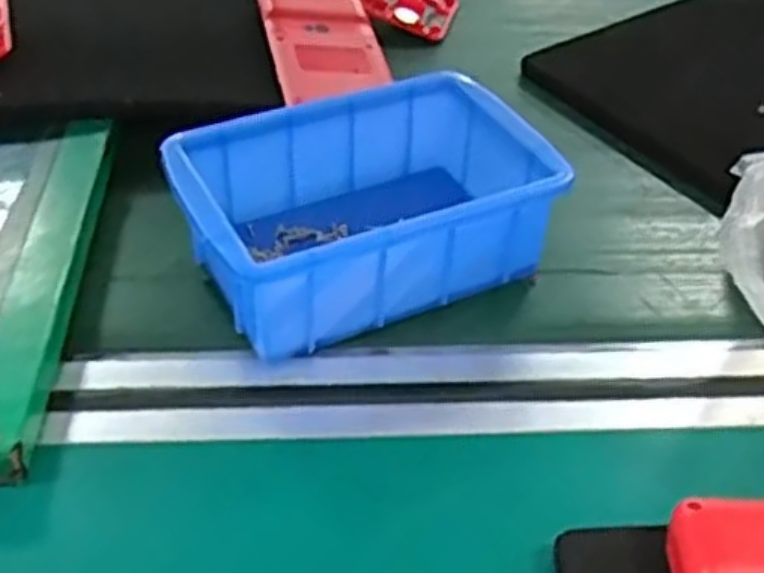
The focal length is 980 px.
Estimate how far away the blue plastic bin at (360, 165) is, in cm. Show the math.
Edges: (196, 261), (547, 139)
Real size ~ 15.4 cm
Size in pixels = sqrt((547 - 196)**2 + (261 - 139)**2) = 372 px
Distance from the camera = focal length * real size / size in pixels = 980 * 15.4 / 372 = 40.6 cm
